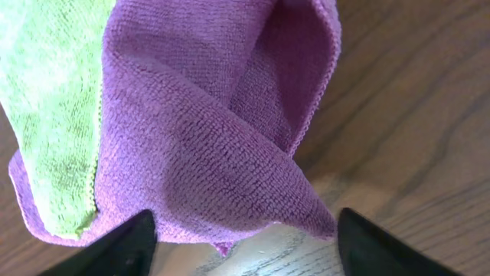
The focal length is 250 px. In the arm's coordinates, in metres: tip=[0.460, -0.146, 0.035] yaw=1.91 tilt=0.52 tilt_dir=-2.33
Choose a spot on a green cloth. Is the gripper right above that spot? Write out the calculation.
Green cloth: at (51, 29)
Going straight down, the gripper lands at: (242, 228)
Error right in the image ~ -0.110 m
Error up in the image ~ 0.094 m
Image right, in the arm's axes = (cos(yaw), sin(yaw)) = (cos(1.91), sin(1.91)) = (-0.333, 0.943)
Image up, in the arm's axes = (-sin(yaw), cos(yaw)) = (-0.943, -0.333)
Move = error right * image right + error up * image up = -0.110 * (-0.333, 0.943) + 0.094 * (-0.943, -0.333) = (-0.052, -0.135) m
Target = tip + move = (0.460, -0.146) + (-0.052, -0.135) = (0.408, -0.281) m
Length of the move = sqrt((-0.052)**2 + (-0.135)**2) = 0.145 m
Lined up (within 0.02 m)? 0.145 >= 0.02, so no
